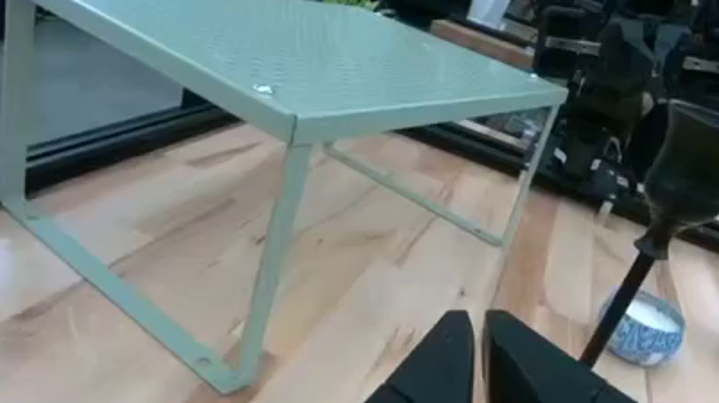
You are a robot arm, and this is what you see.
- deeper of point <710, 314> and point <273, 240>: point <710, 314>
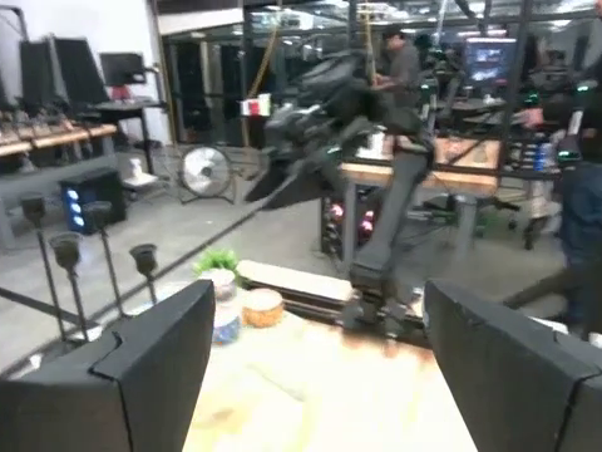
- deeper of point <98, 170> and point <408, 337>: point <98, 170>
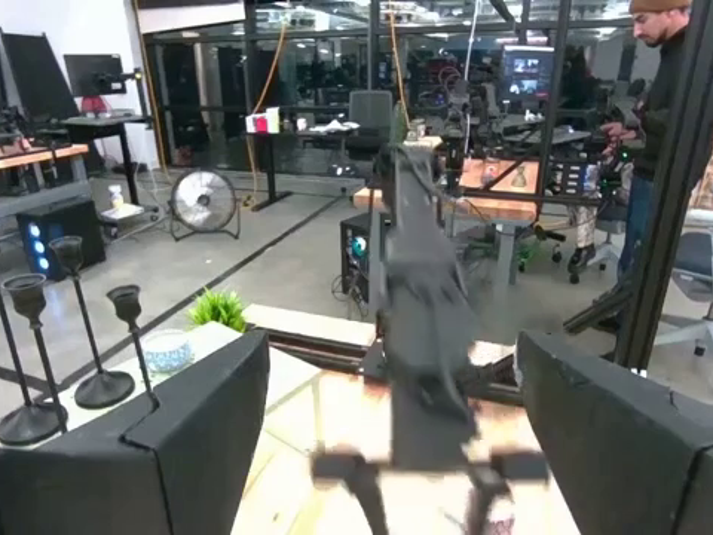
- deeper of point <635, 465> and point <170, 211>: point <170, 211>
